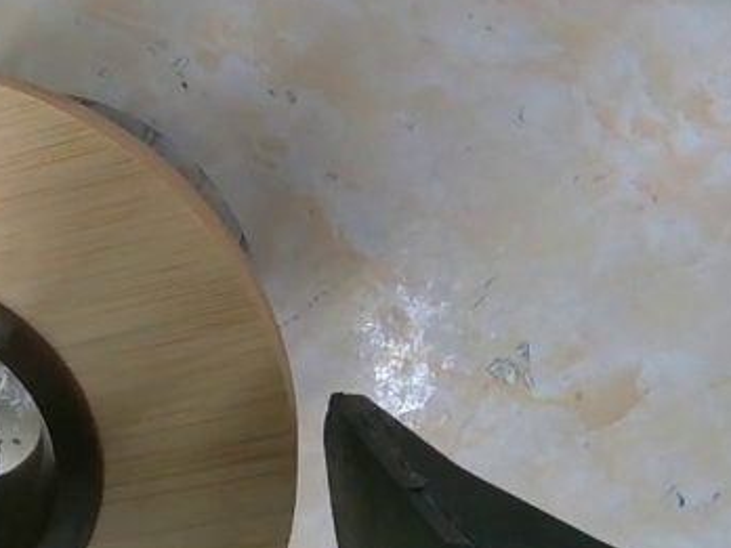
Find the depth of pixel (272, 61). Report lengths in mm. 223 mm.
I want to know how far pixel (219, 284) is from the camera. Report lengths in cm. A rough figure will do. 13 cm.
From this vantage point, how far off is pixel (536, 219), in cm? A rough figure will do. 24 cm.
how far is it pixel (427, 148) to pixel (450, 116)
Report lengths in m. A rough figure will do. 0.01 m.
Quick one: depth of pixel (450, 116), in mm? 230 mm.
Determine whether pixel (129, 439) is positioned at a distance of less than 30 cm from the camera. Yes.
